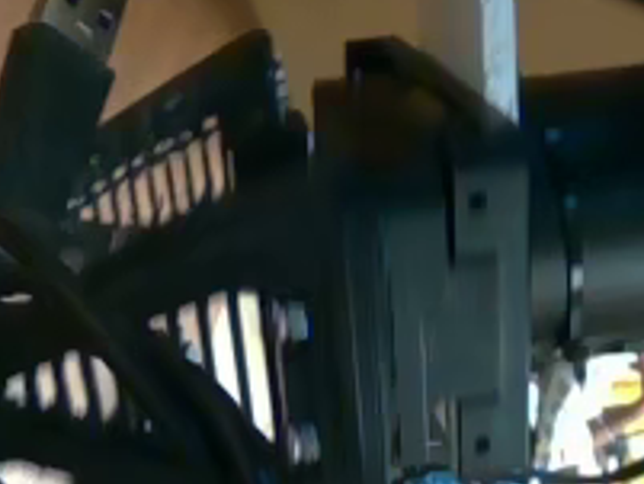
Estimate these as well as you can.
Operator: How big is the depth gap between the spot at pixel 251,20 and the spot at pixel 322,181?
Robot: 29.8 in
Operator: Is the spot at pixel 466,59 in excess of 14 in from the lens? Yes or no?
Robot: no
Operator: I need to know which is nearer the camera, the spot at pixel 623,168 or the spot at pixel 511,139.
Robot: the spot at pixel 511,139
Operator: Find the distance between the spot at pixel 562,235 and the camera.
Robot: 7.7 in
